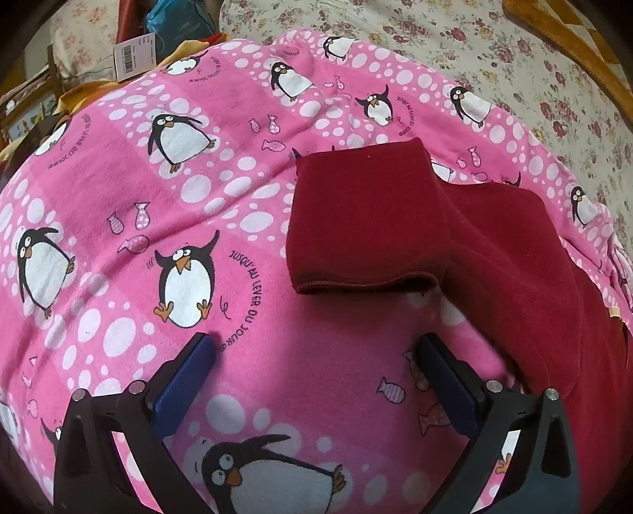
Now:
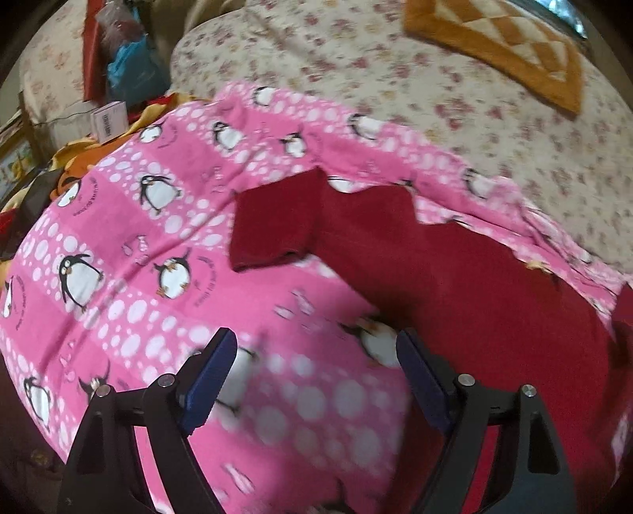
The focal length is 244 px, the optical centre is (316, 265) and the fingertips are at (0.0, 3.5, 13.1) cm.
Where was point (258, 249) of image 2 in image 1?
[341, 256]
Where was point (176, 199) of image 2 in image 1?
[205, 151]
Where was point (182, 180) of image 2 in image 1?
[220, 126]
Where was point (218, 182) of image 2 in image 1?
[273, 137]
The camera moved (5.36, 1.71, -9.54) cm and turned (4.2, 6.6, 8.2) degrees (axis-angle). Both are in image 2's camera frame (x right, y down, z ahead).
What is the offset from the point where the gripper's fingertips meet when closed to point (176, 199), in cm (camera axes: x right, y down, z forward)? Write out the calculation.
Same point in image 1: (205, 151)
Lens distortion: too large to triangulate
Estimated depth ≈ 24.6 cm
Right of the camera ≈ -16.6 cm
Down from the camera ≈ -7.8 cm
Offset = (right, down, depth) - fingertips = (-16.6, -7.8, 24.6) - (0.0, 3.5, 13.1) = (-16.6, -11.3, 11.5) cm
Between the fingers? no
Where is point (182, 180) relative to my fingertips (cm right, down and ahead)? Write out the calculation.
Same point in image 1: (220, 126)
Lens distortion: too large to triangulate
Estimated depth ≈ 25.8 cm
Right of the camera ≈ -16.7 cm
Down from the camera ≈ -10.6 cm
Offset = (right, down, depth) - fingertips = (-16.7, -10.6, 25.8) - (0.0, 3.5, 13.1) = (-16.7, -14.1, 12.7) cm
Between the fingers? no
